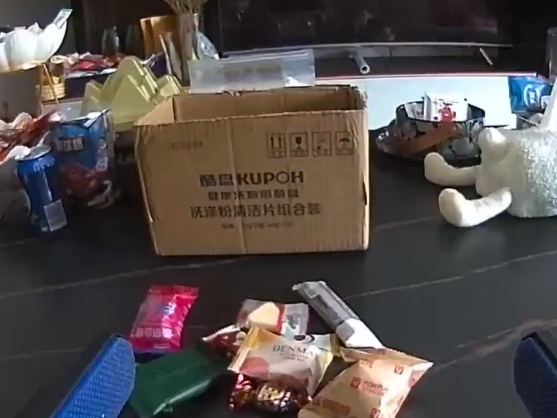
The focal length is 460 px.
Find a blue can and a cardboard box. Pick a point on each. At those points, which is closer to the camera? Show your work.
Blue can: pixel (37, 168), depth ≈ 50.1 cm
Cardboard box: pixel (236, 171), depth ≈ 44.0 cm
Comparison: 44.0 < 50.1
Answer: cardboard box
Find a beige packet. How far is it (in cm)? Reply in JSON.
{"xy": [357, 407], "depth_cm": 27.0}
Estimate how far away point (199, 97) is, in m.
0.55
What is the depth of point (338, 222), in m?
0.47
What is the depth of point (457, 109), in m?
0.70
